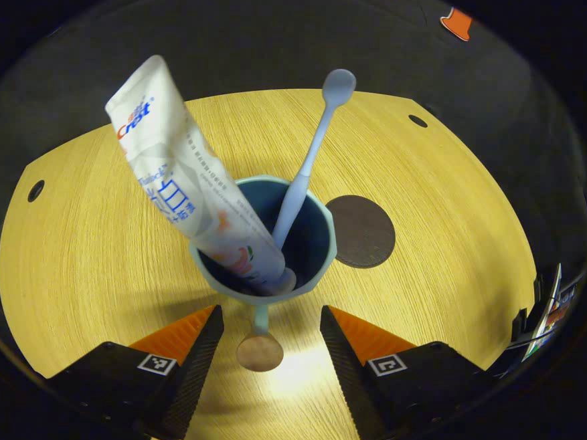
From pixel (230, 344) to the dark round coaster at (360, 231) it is twenty centimetres.
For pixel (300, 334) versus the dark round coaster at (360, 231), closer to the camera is pixel (300, 334).
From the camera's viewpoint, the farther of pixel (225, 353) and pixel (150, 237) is pixel (150, 237).
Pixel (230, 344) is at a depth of seventeen centimetres.
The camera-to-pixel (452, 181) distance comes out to thirty-three centimetres.
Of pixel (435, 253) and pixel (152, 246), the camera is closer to pixel (152, 246).
